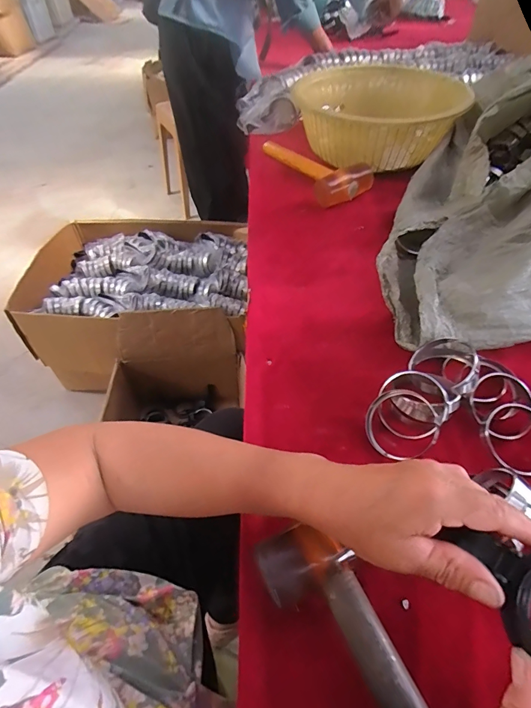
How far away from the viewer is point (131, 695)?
0.965ft

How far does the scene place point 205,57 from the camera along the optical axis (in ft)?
3.840

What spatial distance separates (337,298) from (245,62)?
3.509 feet

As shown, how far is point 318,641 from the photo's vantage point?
293 mm

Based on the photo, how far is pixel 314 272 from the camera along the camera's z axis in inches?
23.90

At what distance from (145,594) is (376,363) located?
0.383 meters

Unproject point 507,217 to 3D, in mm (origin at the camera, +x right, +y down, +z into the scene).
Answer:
(405, -228, 629)

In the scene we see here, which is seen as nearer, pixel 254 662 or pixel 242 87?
pixel 254 662

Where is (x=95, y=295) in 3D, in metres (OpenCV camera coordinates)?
(-0.514, -0.177, 1.137)

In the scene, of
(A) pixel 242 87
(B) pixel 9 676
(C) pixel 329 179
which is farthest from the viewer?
(A) pixel 242 87

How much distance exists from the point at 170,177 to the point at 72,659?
8.193 feet

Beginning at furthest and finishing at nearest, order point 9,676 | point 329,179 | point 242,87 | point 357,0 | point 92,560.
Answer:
point 242,87
point 357,0
point 329,179
point 92,560
point 9,676

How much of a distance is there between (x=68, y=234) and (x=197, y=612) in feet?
4.422

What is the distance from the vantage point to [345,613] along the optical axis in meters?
0.278

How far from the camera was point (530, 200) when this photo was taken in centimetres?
62.6

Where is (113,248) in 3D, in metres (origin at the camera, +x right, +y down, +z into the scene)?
(-0.542, -0.377, 1.342)

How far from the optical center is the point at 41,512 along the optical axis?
0.813 ft

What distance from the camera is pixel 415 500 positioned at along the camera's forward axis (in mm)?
226

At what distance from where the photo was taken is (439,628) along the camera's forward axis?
30.0 centimetres

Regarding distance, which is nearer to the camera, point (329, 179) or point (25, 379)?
point (329, 179)

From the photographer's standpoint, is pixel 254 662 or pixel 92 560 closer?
pixel 254 662

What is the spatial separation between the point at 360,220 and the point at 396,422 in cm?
44.1

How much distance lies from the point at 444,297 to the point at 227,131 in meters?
1.286
